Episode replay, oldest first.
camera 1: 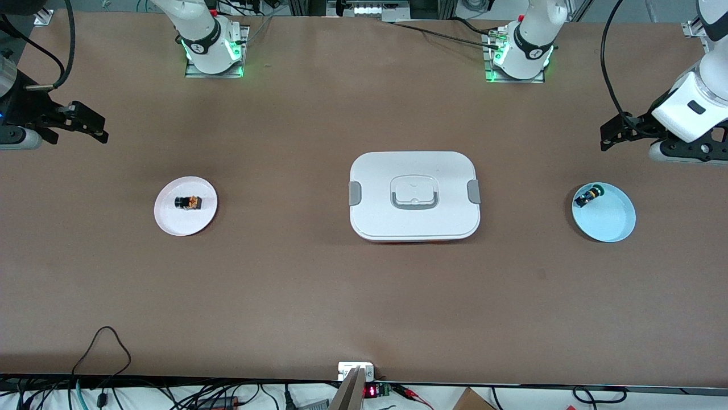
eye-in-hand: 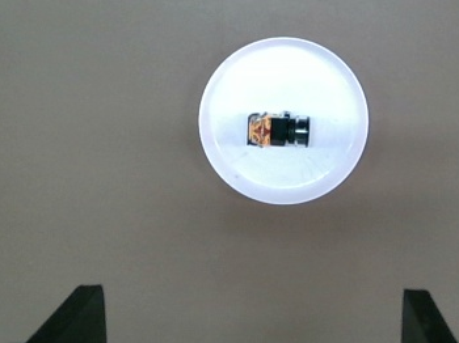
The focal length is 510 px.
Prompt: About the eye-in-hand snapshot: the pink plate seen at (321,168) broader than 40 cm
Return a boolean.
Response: false

